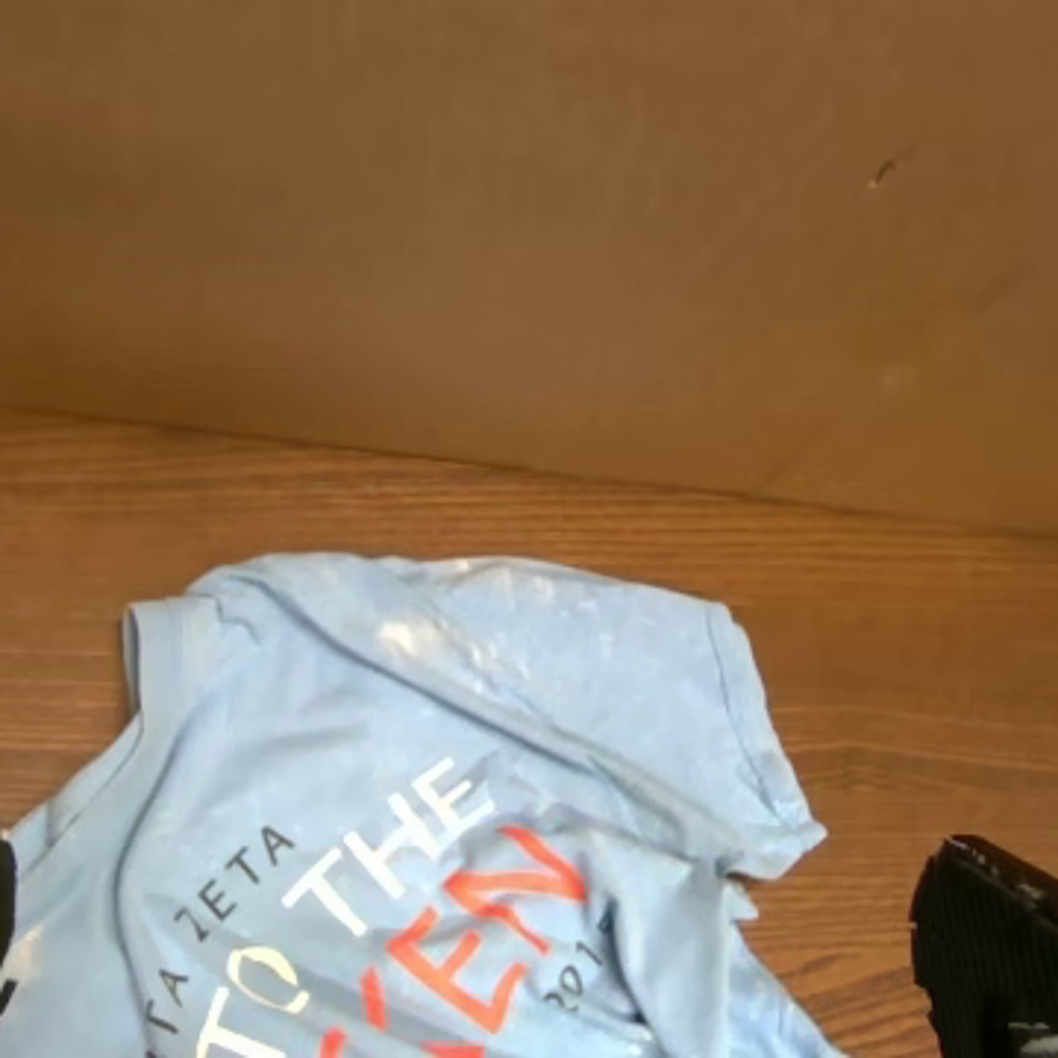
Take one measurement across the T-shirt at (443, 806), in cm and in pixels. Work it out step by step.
True size ~ 35.6 cm
Endpoints: (42, 806), (806, 806)
Size in pixels = 806 - 42 = 764 px
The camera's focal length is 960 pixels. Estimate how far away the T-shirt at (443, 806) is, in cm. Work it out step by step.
Depth = focal length * true size / size in pixels = 960 * 35.6 / 764 = 44.7 cm
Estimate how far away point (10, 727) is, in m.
0.387
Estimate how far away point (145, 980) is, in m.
0.358
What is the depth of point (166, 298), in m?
0.388
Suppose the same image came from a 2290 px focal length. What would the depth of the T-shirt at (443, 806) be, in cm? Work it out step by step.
Depth = focal length * true size / size in pixels = 2290 * 35.6 / 764 = 106.7 cm
